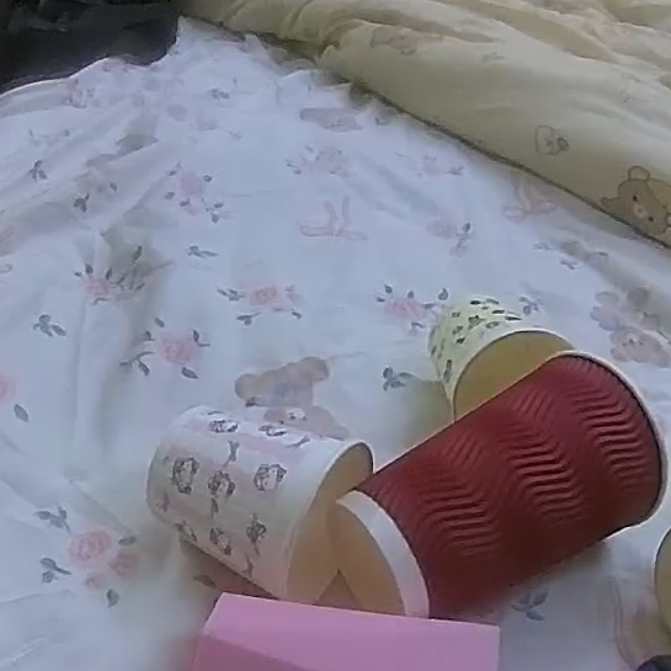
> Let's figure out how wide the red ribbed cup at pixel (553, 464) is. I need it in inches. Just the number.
2.8
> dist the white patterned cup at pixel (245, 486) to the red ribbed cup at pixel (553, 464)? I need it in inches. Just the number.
4.6
